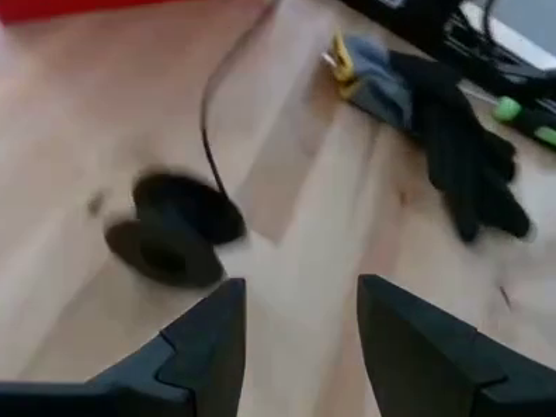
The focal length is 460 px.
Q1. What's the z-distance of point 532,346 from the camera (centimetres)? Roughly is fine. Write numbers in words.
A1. thirty-five centimetres

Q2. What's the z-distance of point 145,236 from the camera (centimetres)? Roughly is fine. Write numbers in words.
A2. twenty-four centimetres

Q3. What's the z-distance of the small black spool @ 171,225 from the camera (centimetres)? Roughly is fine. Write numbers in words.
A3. twenty-four centimetres

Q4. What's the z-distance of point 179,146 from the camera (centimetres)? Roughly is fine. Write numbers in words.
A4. thirty-two centimetres

